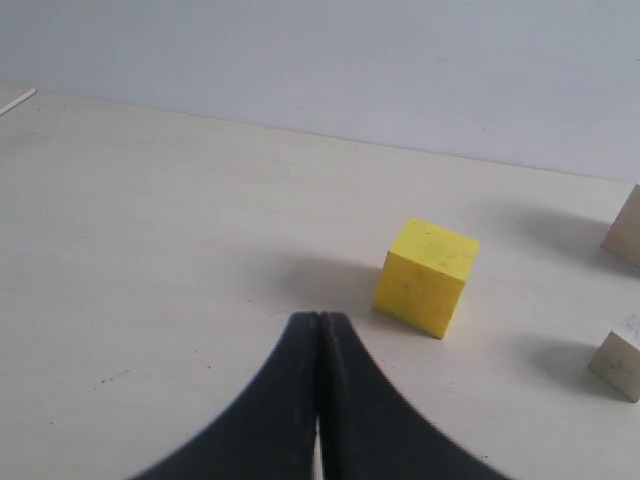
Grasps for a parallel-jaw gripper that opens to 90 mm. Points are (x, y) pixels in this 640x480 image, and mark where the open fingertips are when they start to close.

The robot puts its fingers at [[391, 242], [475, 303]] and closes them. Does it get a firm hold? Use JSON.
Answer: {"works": true}

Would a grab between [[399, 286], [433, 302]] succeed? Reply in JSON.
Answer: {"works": false, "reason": "too_narrow"}

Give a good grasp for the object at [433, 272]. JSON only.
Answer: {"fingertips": [[379, 257], [475, 296]]}

